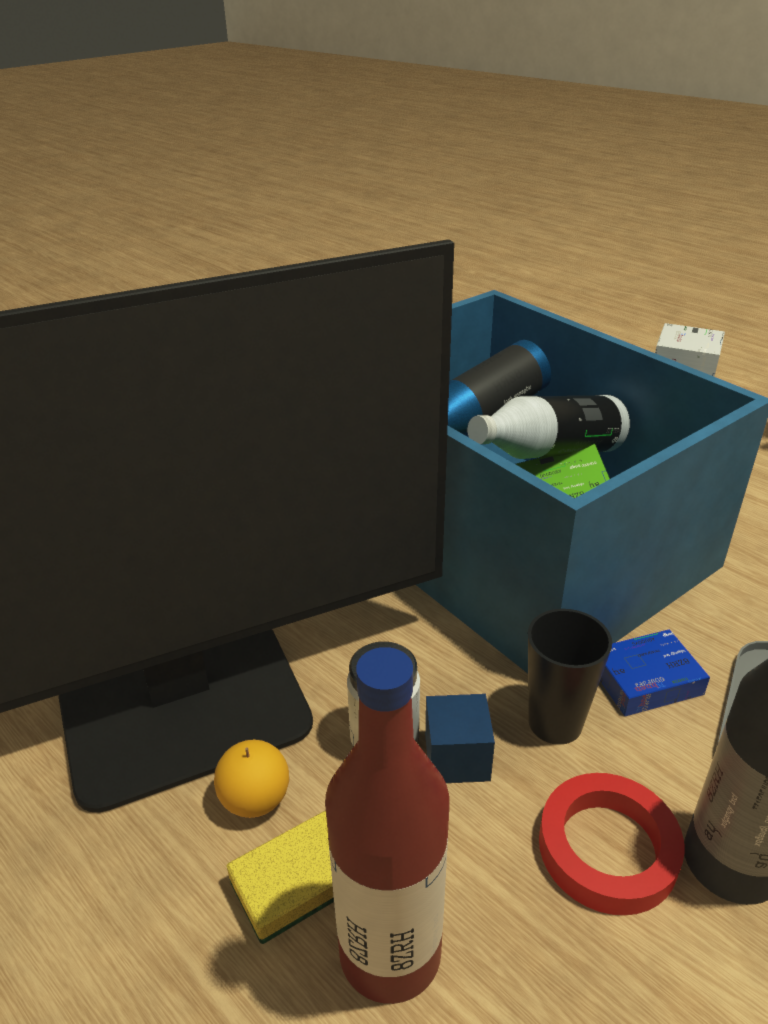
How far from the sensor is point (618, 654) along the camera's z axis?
0.81m

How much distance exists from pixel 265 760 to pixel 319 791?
7.0cm

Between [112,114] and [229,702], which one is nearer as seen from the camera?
[229,702]

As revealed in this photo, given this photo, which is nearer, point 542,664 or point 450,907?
point 450,907

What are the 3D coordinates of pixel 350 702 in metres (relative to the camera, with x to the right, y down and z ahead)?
(-0.029, 0.167, 0.712)

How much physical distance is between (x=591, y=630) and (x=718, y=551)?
0.28 meters

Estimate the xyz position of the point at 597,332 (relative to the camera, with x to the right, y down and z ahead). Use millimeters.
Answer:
(253, -213, 965)

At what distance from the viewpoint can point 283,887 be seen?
61.9cm

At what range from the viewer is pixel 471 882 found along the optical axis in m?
0.65

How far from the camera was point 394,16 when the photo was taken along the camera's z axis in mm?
4276

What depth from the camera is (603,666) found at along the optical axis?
2.279 feet

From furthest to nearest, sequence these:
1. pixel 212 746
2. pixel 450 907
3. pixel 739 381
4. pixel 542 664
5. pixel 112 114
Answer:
pixel 112 114 → pixel 739 381 → pixel 212 746 → pixel 542 664 → pixel 450 907

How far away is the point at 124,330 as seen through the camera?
1.856 feet

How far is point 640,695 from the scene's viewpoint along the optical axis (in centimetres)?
76.5

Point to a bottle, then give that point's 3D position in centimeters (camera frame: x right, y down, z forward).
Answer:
(388, 841), at (0.3, 18.8, 46.4)

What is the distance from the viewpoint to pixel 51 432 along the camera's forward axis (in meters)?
0.58

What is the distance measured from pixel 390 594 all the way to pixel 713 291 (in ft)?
3.68

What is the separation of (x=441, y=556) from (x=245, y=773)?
0.28 meters
